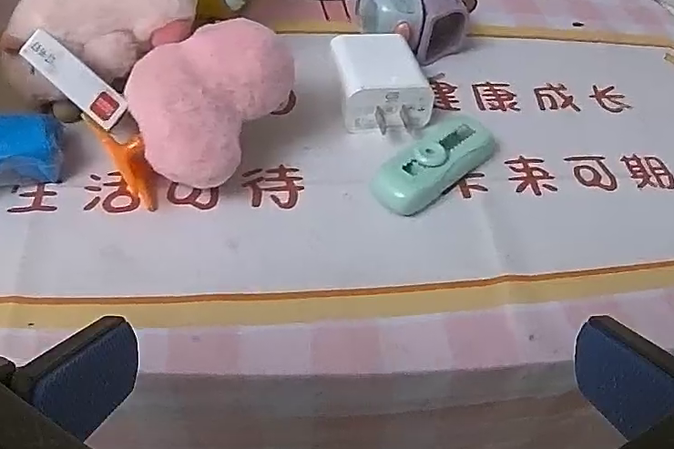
**Question:** Trimming one side off the image so that the orange clip is cut out, which side goes, the left or right?
**Answer:** left

**Question:** To lose sight of the orange clip as quickly as possible by panning, which way should the camera go, left or right?
**Answer:** right

**Question:** If I drag the blue packet near (9, 153) straight away from the pink plush toy, which way does it move in the image, right or left?
**Answer:** left

**Question:** If a cloth is pulled across the picture starting from the left edge, which gets covered first: the blue packet near (9, 153) or the pink plush toy?
**Answer:** the blue packet

